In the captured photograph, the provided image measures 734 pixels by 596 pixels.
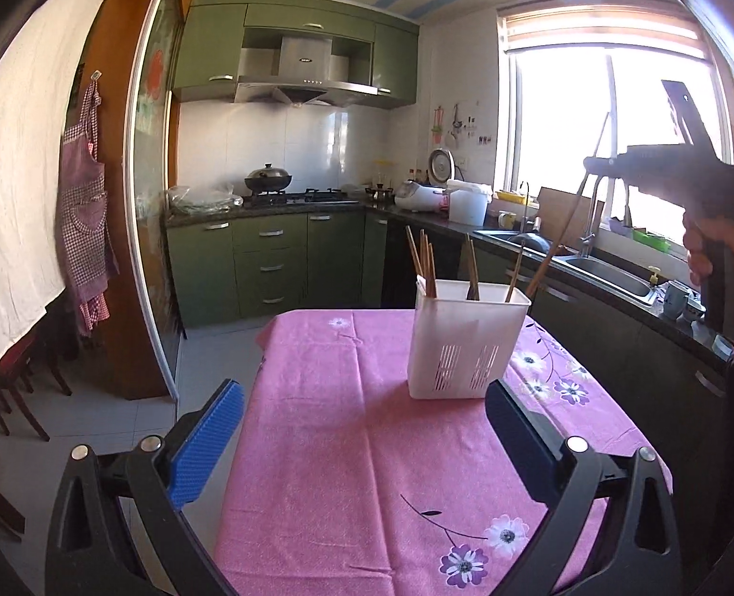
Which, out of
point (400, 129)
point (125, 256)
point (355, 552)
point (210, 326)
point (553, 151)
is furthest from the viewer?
point (400, 129)

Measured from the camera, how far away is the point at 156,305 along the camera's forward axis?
1.134m

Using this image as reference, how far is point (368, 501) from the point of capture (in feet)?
0.797

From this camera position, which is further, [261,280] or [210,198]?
[261,280]

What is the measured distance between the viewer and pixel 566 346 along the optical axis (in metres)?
0.793

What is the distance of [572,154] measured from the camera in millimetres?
1162

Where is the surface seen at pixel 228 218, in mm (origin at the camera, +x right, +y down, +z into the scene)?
(-795, -462, 1507)

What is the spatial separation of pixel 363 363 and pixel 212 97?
6.989 feet

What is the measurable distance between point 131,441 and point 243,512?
1221 millimetres

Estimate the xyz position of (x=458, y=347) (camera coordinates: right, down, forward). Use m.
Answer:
(0.113, 0.061, 0.347)

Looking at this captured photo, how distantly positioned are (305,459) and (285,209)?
1588 millimetres

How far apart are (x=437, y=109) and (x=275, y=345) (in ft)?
6.862

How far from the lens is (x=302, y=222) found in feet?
5.680

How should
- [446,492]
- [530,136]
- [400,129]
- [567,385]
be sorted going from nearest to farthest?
[446,492] → [567,385] → [530,136] → [400,129]

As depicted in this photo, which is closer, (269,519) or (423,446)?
(269,519)

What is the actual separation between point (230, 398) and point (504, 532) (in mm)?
291

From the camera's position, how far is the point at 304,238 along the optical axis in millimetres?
1778

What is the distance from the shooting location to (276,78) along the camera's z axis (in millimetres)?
1355

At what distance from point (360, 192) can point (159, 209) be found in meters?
1.492

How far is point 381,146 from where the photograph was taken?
2.316 m

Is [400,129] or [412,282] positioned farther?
[400,129]

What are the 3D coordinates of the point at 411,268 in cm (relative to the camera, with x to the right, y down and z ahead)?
(24.0, -15.5, 154.7)

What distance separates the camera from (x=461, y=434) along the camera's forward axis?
33.0cm
